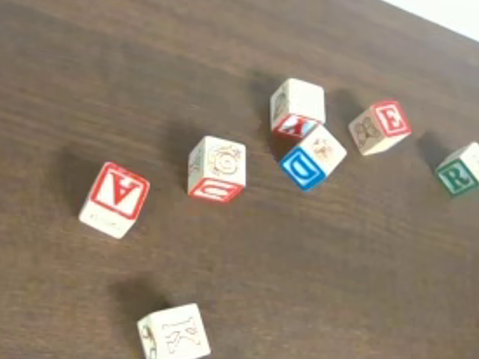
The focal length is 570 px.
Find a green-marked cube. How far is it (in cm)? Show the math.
Position in the image: (464, 171)
Edge pixels: (452, 154), (478, 186)
Apparent size = √((478 - 452)² + (186 - 154)²) = 41 px
Physical size ≈ 3.5 cm
Distance from the camera = focal length × physical size / apparent size = 570 × 3.5 / 41 = 48.7 cm
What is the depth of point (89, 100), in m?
0.385
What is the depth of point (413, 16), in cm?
55.8
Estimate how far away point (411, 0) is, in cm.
55.0
